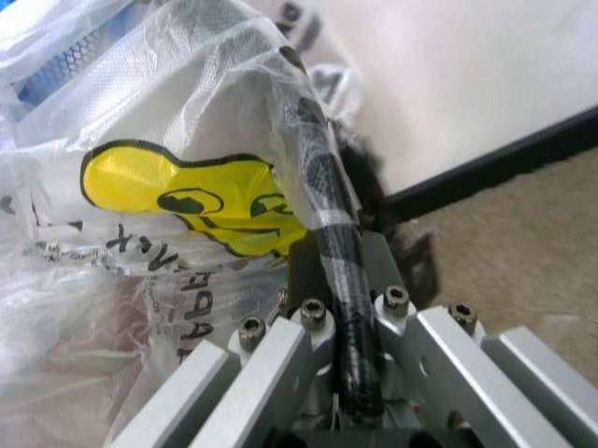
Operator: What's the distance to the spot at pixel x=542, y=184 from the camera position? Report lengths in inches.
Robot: 16.3
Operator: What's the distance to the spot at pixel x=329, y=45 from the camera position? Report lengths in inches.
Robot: 13.7
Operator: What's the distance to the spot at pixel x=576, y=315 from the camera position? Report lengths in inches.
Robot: 13.0
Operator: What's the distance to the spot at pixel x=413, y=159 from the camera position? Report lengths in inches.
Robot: 17.3
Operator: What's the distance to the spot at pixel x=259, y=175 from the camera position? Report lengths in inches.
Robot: 4.3
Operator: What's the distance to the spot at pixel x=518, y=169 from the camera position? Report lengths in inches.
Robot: 16.8
